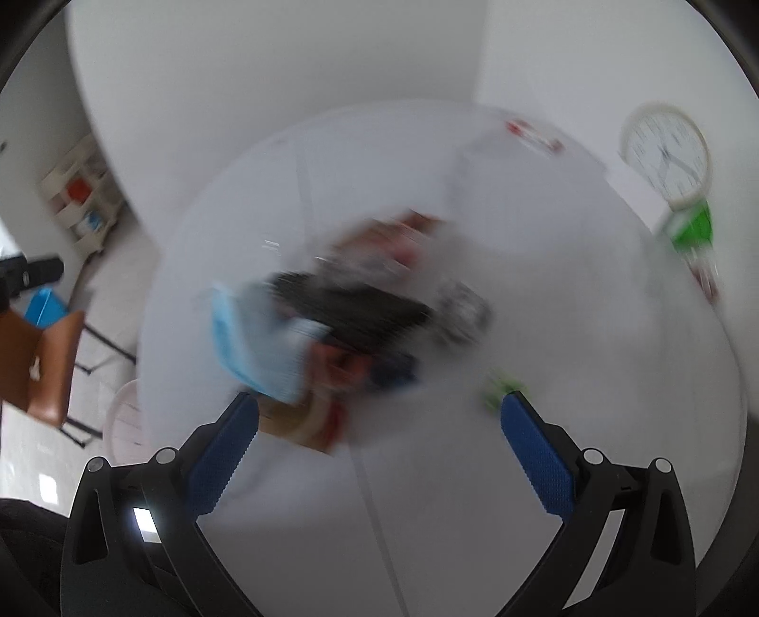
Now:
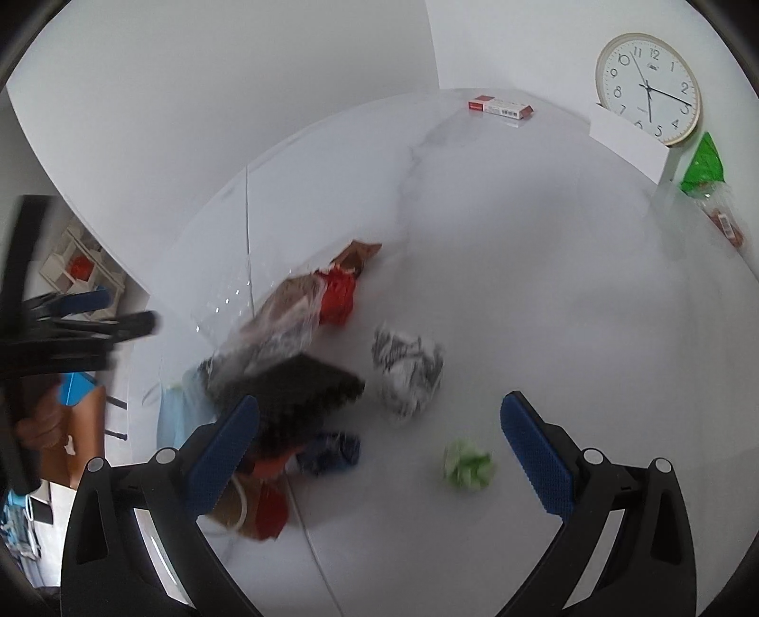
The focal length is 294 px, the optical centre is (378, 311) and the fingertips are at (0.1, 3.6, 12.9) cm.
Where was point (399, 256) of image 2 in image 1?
[448, 232]
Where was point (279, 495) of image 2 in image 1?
[340, 405]
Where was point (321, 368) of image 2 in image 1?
[394, 298]
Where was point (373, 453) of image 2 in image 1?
[428, 374]
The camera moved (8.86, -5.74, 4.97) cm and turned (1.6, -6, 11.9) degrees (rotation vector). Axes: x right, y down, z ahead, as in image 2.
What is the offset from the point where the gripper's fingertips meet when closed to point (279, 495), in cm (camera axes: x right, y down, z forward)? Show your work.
In image 1: (340, 405)
Lens distortion: too large to triangulate
Depth by eye ≈ 18.4 cm
Right of the camera ≈ -7.7 cm
Down from the camera ≈ 14.2 cm
From the fingertips = (right, down, depth) - fingertips = (-7.7, 14.2, 18.4) - (0.1, 3.6, 12.9) = (-7.8, 10.6, 5.5) cm
Is that point where the fingertips would close? no
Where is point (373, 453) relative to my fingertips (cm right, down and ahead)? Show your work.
In image 1: (428, 374)
Lens distortion: small
With the camera's turn undone = (428, 374) rotated by (-1.6, 6, -11.9) degrees = (474, 369)
Parallax in x = 474 - 373 = 101 px
Pixels from centre = 474 - 378 = 96 px
Depth = (focal length · move right - pixels from centre · move ahead) / parallax = (294 · 8.86 - 96 · 4.97) / 101 = (2604.84 - 477.12) / 101 = 2127.72 / 101 = 21.1 cm
Right of the camera ≈ -0.4 cm
Down from the camera ≈ 11.2 cm
From the fingertips = (right, down, depth) - fingertips = (-0.4, 11.2, 21.1) - (0.1, 3.6, 12.9) = (-0.5, 7.6, 8.2) cm
Is that point where the fingertips would close? no
